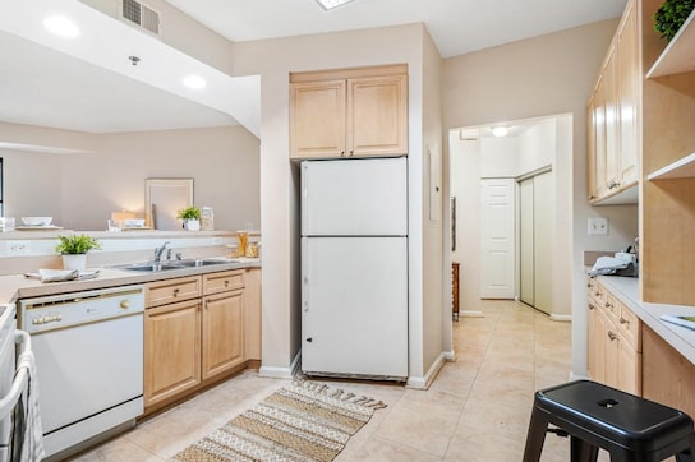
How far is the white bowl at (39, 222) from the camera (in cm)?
293.4
